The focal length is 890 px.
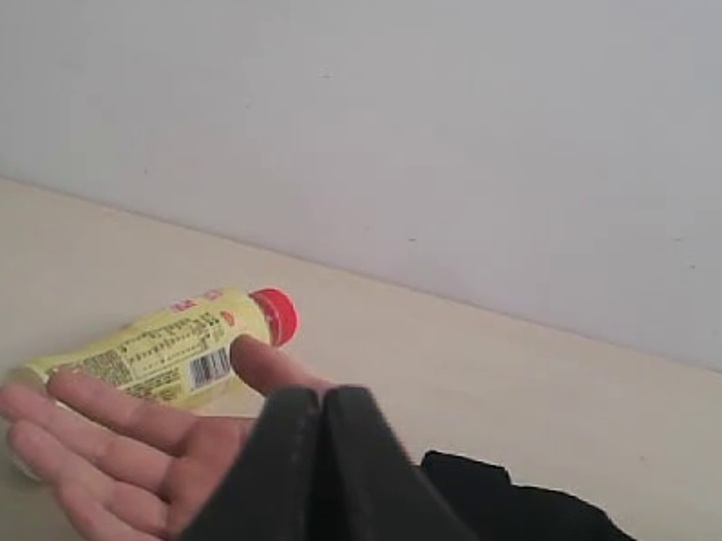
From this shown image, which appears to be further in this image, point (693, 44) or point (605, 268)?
point (605, 268)

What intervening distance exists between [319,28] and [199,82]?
11.5 cm

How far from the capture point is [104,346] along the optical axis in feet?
1.652

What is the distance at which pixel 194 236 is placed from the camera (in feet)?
2.529

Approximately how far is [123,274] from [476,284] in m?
0.284

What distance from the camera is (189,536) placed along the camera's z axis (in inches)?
3.20

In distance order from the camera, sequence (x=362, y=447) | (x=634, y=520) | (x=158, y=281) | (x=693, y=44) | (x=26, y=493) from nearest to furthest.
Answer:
1. (x=362, y=447)
2. (x=26, y=493)
3. (x=634, y=520)
4. (x=693, y=44)
5. (x=158, y=281)

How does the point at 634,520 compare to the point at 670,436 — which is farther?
the point at 670,436

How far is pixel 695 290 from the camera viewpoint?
0.696m

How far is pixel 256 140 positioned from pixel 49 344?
24.1 cm

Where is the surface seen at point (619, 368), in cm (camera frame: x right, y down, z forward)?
(19.6, 7.3, 70.0)

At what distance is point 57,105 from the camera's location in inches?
30.04

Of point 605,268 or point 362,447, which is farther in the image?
point 605,268

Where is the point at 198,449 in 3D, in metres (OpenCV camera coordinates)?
(-0.064, 0.070, 0.353)

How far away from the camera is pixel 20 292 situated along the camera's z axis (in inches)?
25.42

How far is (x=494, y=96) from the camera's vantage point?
66.5cm

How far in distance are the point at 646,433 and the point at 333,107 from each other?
329 millimetres

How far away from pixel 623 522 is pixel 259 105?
0.403 meters

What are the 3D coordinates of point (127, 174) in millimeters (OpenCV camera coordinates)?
(-206, -85, 776)

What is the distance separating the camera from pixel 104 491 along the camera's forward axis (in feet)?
1.108

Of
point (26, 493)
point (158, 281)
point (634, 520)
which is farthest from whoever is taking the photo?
point (158, 281)

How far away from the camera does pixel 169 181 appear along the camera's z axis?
769mm

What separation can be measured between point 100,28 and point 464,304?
0.379m
